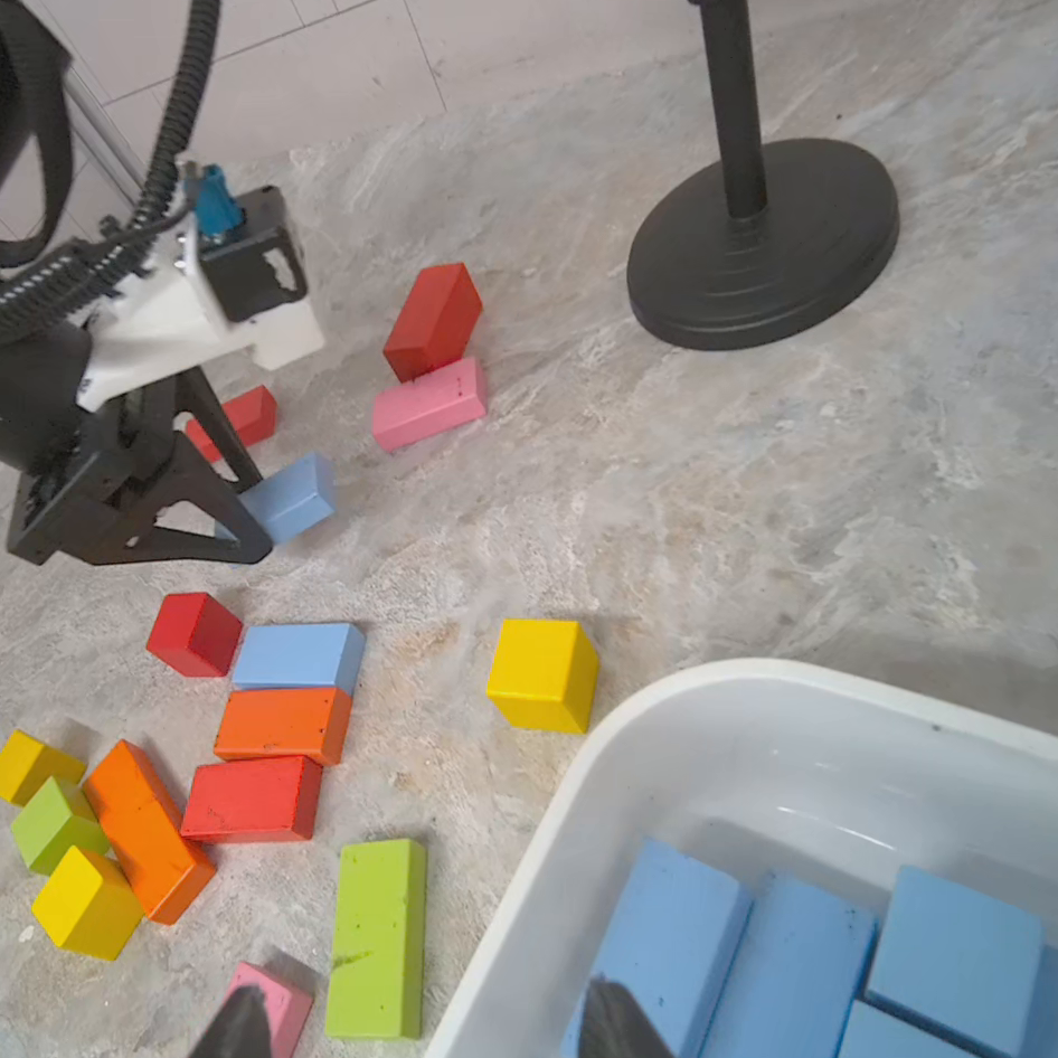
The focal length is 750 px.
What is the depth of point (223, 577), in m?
0.43
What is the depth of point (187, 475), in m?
0.32
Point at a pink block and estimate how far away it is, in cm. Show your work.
Location: (431, 404)
Endpoints: (371, 428), (486, 382)
Size in the image = sqrt((486 - 371)**2 + (428 - 382)**2) = 124 px
True size ~ 6.6 cm
Depth = focal length * true size / size in the image = 750 * 6.6 / 124 = 39.9 cm
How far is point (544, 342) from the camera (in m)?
0.40
